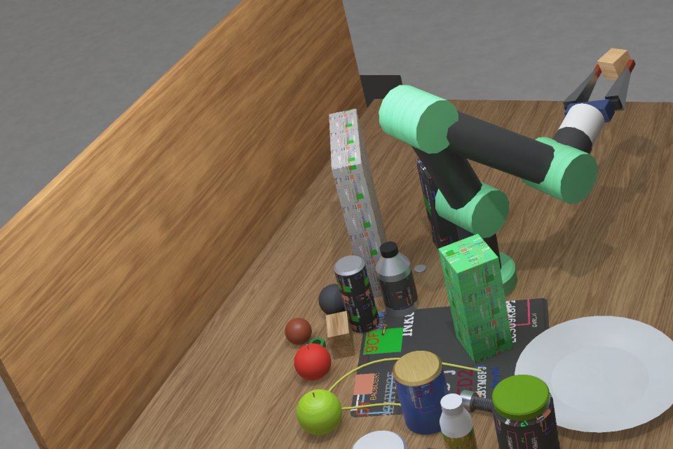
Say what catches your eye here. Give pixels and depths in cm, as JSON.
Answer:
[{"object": "box", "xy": [357, 191], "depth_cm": 173.5}]

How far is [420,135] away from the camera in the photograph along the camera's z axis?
154.6 cm

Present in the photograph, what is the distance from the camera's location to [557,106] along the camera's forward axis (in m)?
2.27

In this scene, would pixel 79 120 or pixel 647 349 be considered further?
pixel 79 120

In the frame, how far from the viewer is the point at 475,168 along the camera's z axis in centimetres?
213.7

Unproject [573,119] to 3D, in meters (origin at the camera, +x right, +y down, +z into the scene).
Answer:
(0.386, -0.170, 1.695)

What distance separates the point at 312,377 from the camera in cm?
169.4

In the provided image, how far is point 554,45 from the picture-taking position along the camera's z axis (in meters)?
4.12

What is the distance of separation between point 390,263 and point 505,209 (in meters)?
0.21

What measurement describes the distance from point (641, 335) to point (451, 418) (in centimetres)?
37.3

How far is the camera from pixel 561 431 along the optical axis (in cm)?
151.2

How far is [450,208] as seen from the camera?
1714 mm

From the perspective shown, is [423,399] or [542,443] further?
[423,399]

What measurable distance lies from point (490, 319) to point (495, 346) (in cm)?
5.7

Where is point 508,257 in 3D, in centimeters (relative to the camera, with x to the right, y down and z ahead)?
(29.9, 5.8, 181.4)

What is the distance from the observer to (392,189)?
214.1cm

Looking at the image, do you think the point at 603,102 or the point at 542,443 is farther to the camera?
the point at 603,102

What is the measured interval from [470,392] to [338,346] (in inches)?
10.26
